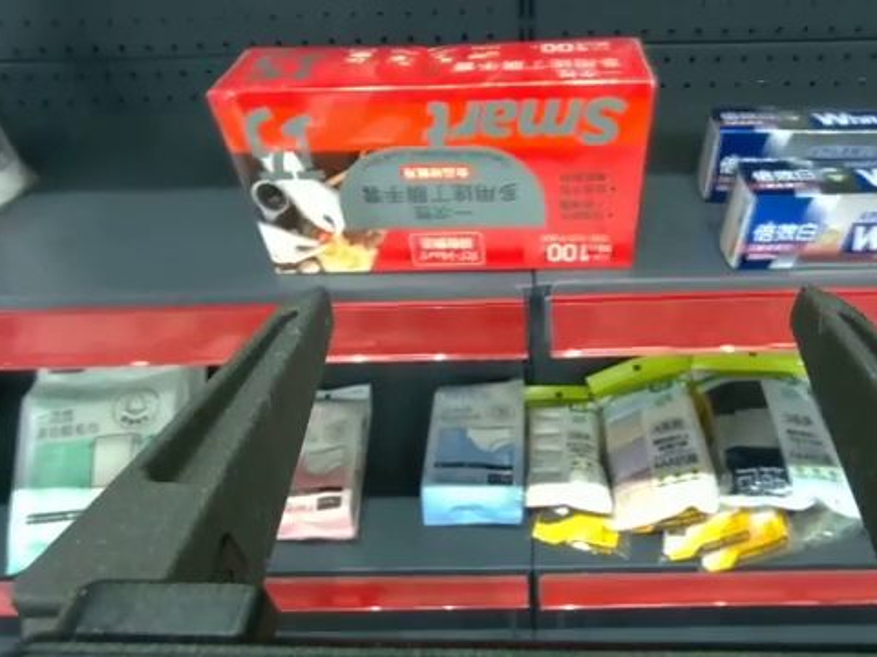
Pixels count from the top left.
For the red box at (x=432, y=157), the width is 13.2 cm.
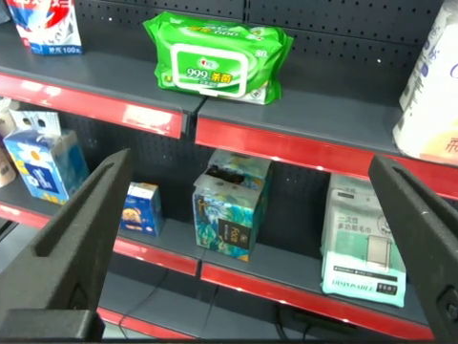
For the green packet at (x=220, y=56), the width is 11.1 cm.
